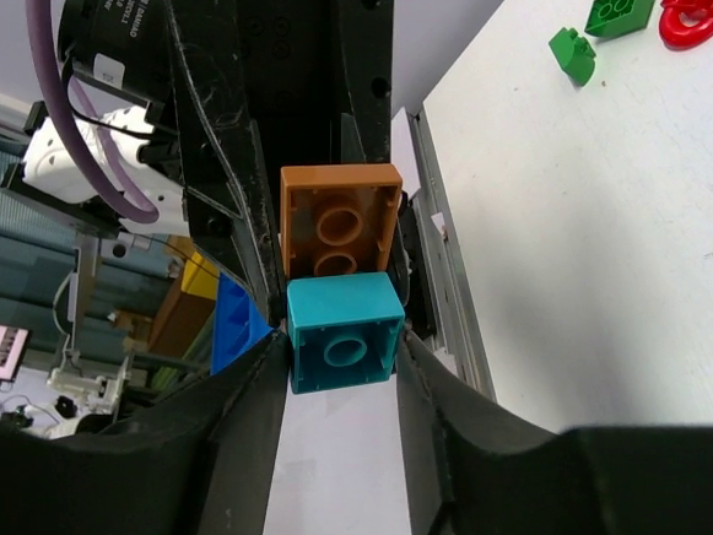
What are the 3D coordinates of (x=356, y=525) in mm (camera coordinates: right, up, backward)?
(0, -302, -548)

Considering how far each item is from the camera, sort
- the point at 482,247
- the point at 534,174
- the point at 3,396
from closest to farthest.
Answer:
the point at 534,174, the point at 482,247, the point at 3,396

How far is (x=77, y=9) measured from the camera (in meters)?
0.227

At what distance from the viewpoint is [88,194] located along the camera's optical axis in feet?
1.432

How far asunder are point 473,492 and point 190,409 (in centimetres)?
5.3

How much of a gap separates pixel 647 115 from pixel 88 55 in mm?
395

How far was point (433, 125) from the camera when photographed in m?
0.681

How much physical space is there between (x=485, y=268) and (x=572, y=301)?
117mm

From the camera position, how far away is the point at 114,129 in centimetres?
36.0

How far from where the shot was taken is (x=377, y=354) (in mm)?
148

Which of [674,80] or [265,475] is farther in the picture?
[674,80]

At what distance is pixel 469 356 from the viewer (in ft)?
1.581

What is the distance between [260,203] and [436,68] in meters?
0.659

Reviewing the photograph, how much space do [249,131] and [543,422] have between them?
1.102 feet

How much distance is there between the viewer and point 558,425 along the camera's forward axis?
1.209ft

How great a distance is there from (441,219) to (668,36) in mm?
294

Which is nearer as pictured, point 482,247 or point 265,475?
point 265,475

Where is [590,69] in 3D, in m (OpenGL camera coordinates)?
(0.219, 0.185, -0.447)

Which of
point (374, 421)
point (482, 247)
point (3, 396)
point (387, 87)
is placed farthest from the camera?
point (3, 396)

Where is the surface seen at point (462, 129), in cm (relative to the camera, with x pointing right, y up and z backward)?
(13.4, 17.5, -61.5)

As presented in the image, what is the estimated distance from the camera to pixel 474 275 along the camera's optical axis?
51.1 cm

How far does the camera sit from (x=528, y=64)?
539 mm

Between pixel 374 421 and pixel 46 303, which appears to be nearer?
pixel 374 421
